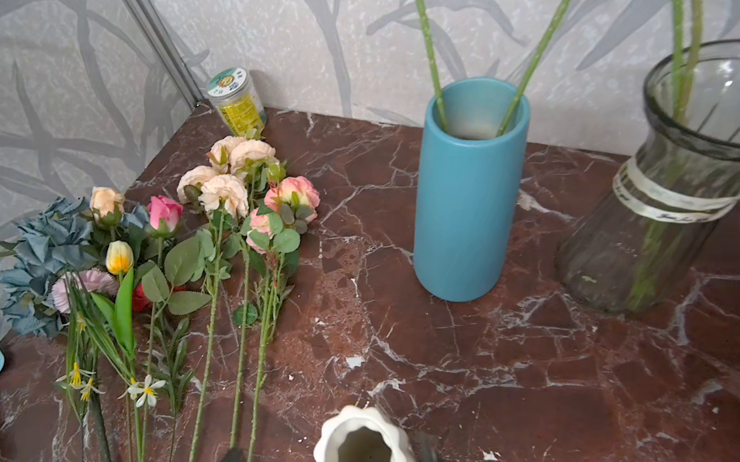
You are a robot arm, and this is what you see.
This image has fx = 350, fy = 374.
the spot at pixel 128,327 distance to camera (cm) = 41
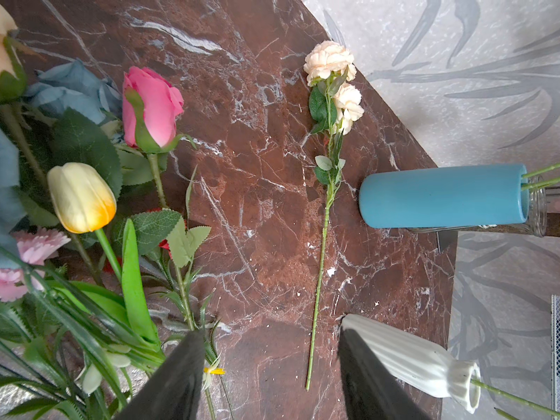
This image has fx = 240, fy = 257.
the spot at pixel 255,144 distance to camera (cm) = 32
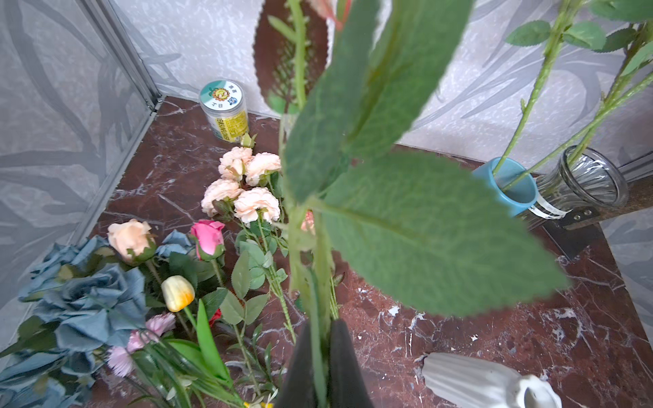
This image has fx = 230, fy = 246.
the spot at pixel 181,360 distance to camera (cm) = 27
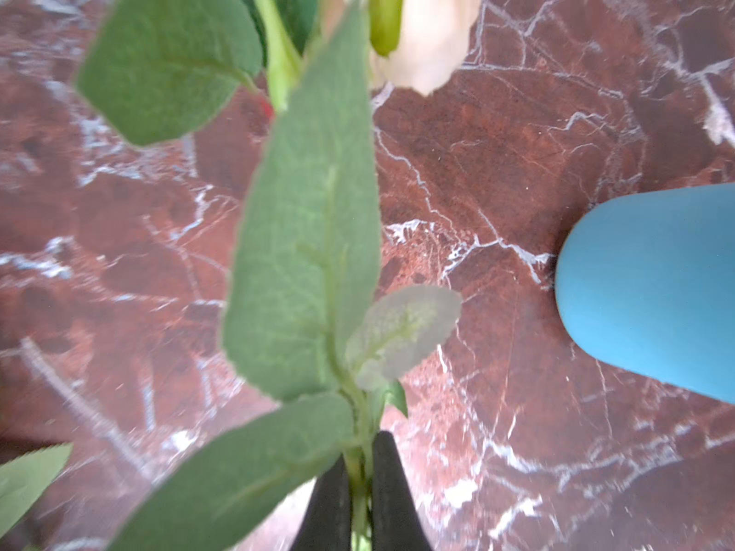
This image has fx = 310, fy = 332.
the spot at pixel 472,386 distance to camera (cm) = 20
